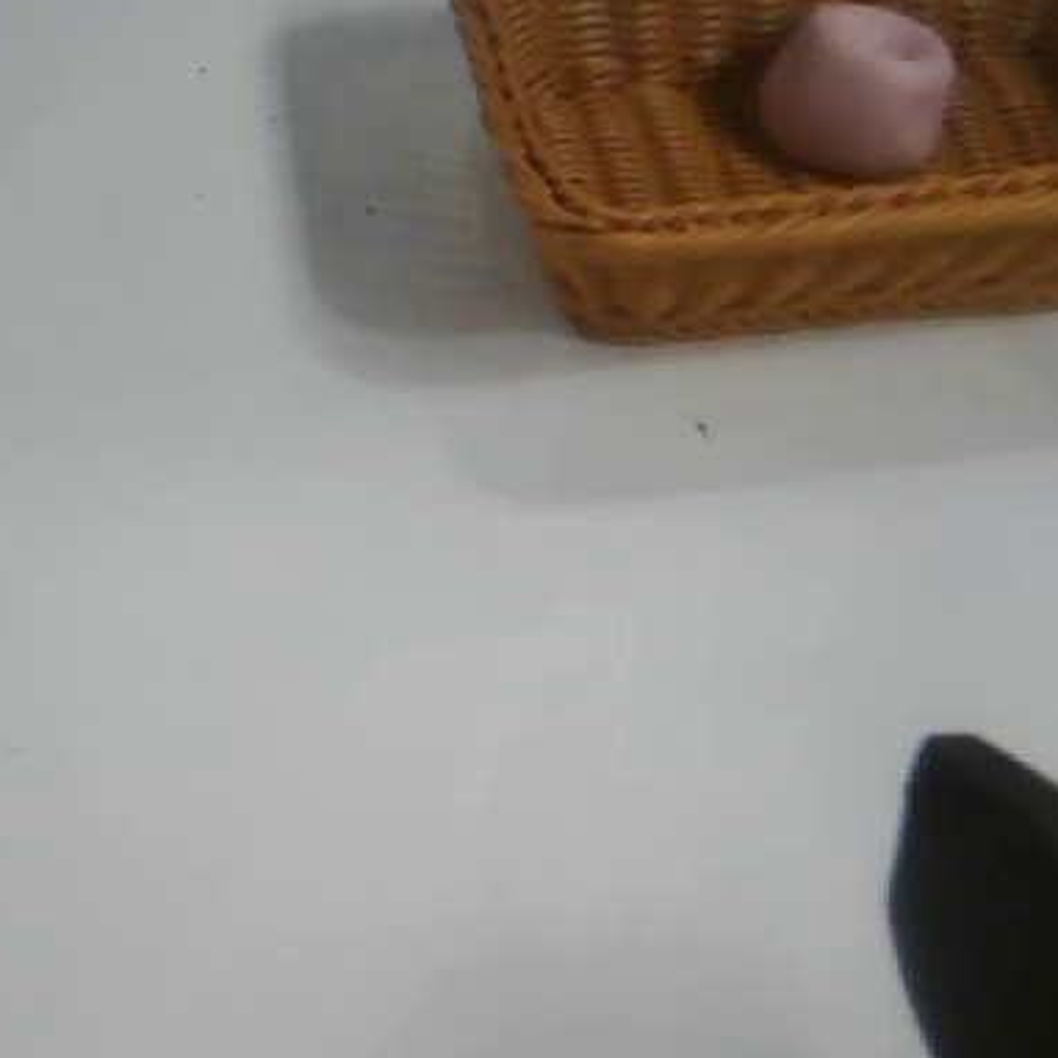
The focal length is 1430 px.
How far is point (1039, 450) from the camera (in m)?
0.420
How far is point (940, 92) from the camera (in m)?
0.456
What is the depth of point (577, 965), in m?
0.326
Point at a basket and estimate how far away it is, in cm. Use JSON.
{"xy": [630, 228], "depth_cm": 36.5}
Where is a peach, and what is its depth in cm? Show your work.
Position in the image: (854, 87)
Edges: (764, 67), (948, 115)
Size in pixels = sqrt((948 - 764)^2 + (115 - 67)^2) = 190 px
Actual size: about 6.2 cm
Depth = focal length * actual size / size in pixels = 1430 * 6.2 / 190 = 46.7 cm
